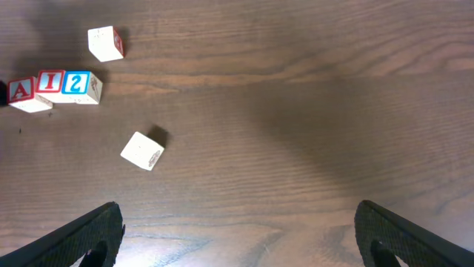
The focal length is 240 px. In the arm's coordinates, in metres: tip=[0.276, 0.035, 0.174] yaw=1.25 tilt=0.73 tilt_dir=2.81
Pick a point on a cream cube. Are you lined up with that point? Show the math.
Cream cube: pixel (24, 99)
Going straight down, the gripper lands at: (232, 211)
Offset right in the image ≈ -0.238 m
Offset up in the image ≈ 0.119 m
Image right, in the arm's axes = (cos(yaw), sin(yaw)) = (cos(1.25), sin(1.25)) = (0.315, 0.949)
Image up, in the arm's axes = (-sin(yaw), cos(yaw)) = (-0.949, 0.315)
Move = offset right × image right + offset up × image up = -0.238 × (0.315, 0.949) + 0.119 × (-0.949, 0.315) = (-0.188, -0.188) m
New position = tip + move = (0.276, 0.035) + (-0.188, -0.188) = (0.088, -0.153) m
Distance to move = √((-0.188)² + (-0.188)²) = 0.266 m
Lined up (within 0.02 m)? 0.266 ≥ 0.02, so no
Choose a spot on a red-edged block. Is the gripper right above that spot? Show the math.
Red-edged block: pixel (48, 87)
Going straight down, the gripper lands at: (232, 211)
Offset right in the image ≈ -0.212 m
Offset up in the image ≈ 0.133 m
Image right, in the arm's axes = (cos(yaw), sin(yaw)) = (cos(1.25), sin(1.25)) = (0.315, 0.949)
Image up, in the arm's axes = (-sin(yaw), cos(yaw)) = (-0.949, 0.315)
Move = offset right × image right + offset up × image up = -0.212 × (0.315, 0.949) + 0.133 × (-0.949, 0.315) = (-0.193, -0.159) m
New position = tip + move = (0.276, 0.035) + (-0.193, -0.159) = (0.083, -0.124) m
Distance to move = √((-0.193)² + (-0.159)²) = 0.250 m
Lined up (within 0.02 m)? 0.250 ≥ 0.02, so no
